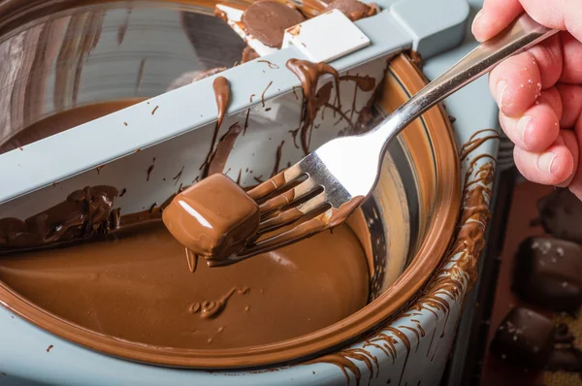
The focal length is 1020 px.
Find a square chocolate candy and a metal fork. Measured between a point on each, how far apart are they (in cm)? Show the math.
Square chocolate candy: at (212, 217), depth ≈ 33.9 cm
Metal fork: at (365, 151), depth ≈ 36.2 cm
Gap across the image ≈ 5.7 cm
Depth gap = 36.2 − 33.9 = 2.3 cm
Distance = √(gap across the image² + depth gap²) = √(5.7² + 2.3²) = 6.1 cm
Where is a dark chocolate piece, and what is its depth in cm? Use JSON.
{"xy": [524, 338], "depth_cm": 45.7}
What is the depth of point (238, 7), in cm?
44.9
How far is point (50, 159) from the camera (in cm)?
36.1
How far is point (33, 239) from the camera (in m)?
0.376
